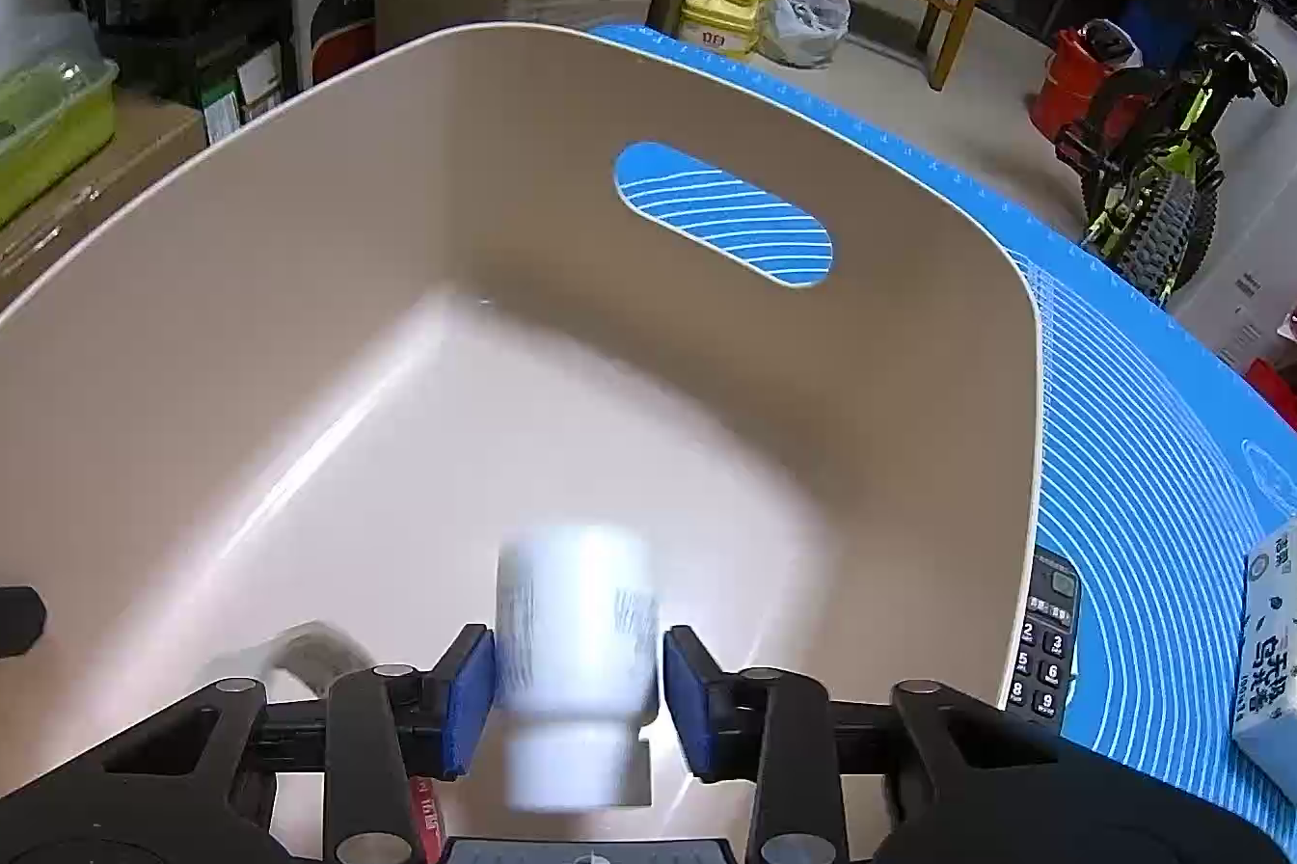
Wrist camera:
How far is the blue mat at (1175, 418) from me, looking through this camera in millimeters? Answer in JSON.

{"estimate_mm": 340}

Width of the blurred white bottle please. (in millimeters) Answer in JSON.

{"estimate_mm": 29}

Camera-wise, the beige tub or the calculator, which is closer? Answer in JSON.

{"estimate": "beige tub"}

